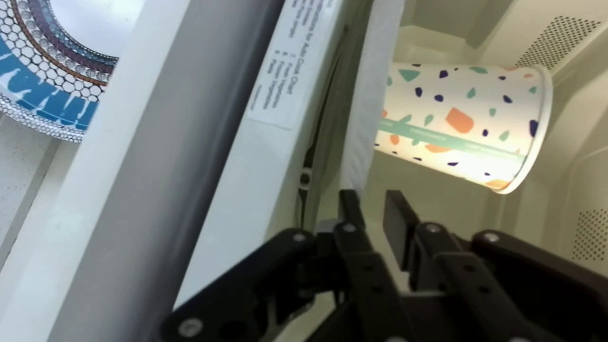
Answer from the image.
How far back from the lens is the spot at column 255, row 21? No need to be exact. approximately 20 centimeters
The printed label at column 285, row 66 is how far from the camera? No need to be exact. approximately 17 centimeters
How far off is the spot at column 471, row 232 from whoever took this picture? No need to be exact. approximately 44 centimeters
More than 5.8 centimeters between the camera and the spot at column 164, row 107? yes
Range to the spot at column 515, row 242? No need to be exact. approximately 12 centimeters
Work out how far the spot at column 175, row 320 is from the camera's viewpoint. No need to be exact. approximately 8 centimeters
